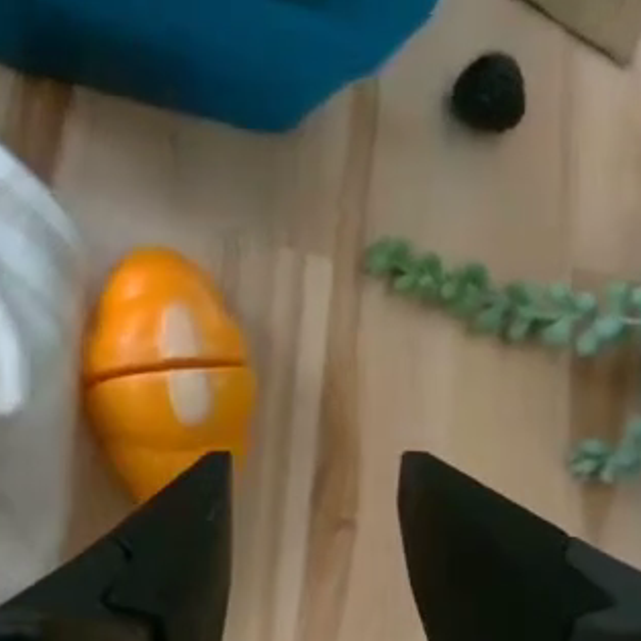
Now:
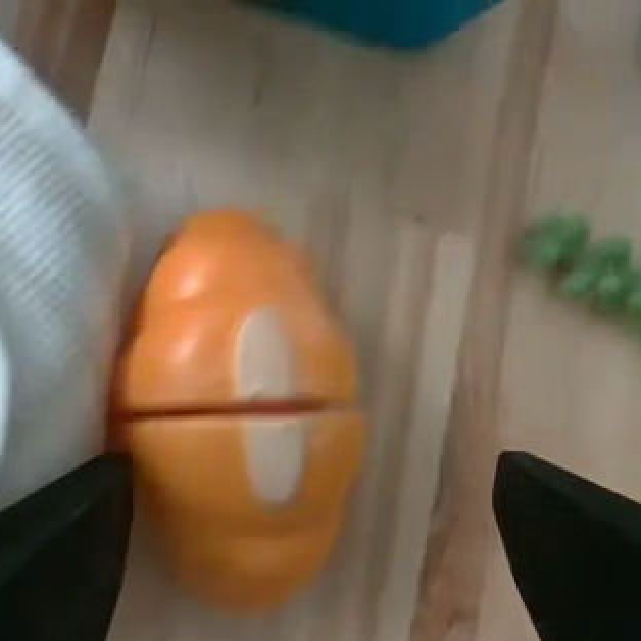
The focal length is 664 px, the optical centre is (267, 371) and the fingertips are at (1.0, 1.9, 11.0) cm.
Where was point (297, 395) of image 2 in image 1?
[202, 355]
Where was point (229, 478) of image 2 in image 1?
[161, 411]
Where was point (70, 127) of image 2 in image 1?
[47, 196]
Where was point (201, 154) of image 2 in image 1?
[132, 208]
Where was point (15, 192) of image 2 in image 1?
[15, 239]
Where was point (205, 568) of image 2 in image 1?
[153, 476]
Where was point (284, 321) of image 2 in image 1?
[193, 311]
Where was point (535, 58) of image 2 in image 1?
[367, 132]
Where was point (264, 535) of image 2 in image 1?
[189, 450]
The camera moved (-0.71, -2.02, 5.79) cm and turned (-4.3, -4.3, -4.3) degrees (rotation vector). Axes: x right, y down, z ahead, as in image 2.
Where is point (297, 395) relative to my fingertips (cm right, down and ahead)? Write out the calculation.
In image 1: (202, 355)
Lens distortion: small
With the camera's turn undone = (202, 355) rotated by (4.3, 4.3, 4.3) degrees = (255, 302)
Parallax in y = 302 − 395 = -93 px
Pixels from centre = 302 − 371 = -69 px
Depth = (focal length × move down − pixels from centre × move ahead) ÷ parallax = (664 × (-2.02) − (-69) × 5.79) ÷ (-93) = (-1341.28 − (-399.51)) ÷ (-93) = -941.77 ÷ (-93) = 10.1 cm
Right of the camera = (x − centre x) × depth ÷ focal length = (297 − 267) × 10.1 ÷ 664 = 0.5 cm
Down from the camera = (y − centre y) × depth ÷ focal length = (395 − 371) × 10.1 ÷ 664 = 0.4 cm
From the fingertips = (right, down, depth) − fingertips = (0.5, 0.4, 10.1) − (1.0, 1.9, 11.0) = (-0.5, -1.5, -0.9) cm
Would the fingertips close on that exact spot? maybe
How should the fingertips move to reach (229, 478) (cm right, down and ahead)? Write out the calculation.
In image 1: (161, 411)
Lens distortion: small
With the camera's turn undone = (161, 411) rotated by (4.3, 4.3, 4.3) degrees = (211, 355)
Parallax in y = 355 − 478 = -123 px
Pixels from centre = 355 − 371 = -16 px
Depth = (focal length × move down − pixels from centre × move ahead) ÷ parallax = (664 × (-2.02) − (-16) × 5.79) ÷ (-123) = (-1341.28 − (-92.64)) ÷ (-123) = -1248.64 ÷ (-123) = 10.2 cm
Right of the camera = (x − centre x) × depth ÷ focal length = (229 − 267) × 10.2 ÷ 664 = -0.6 cm
Down from the camera = (y − centre y) × depth ÷ focal length = (478 − 371) × 10.2 ÷ 664 = 1.6 cm
From the fingertips = (right, down, depth) − fingertips = (-0.6, 1.6, 10.2) − (1.0, 1.9, 11.0) = (-1.6, -0.3, -0.8) cm
Would the fingertips close on that exact spot? yes
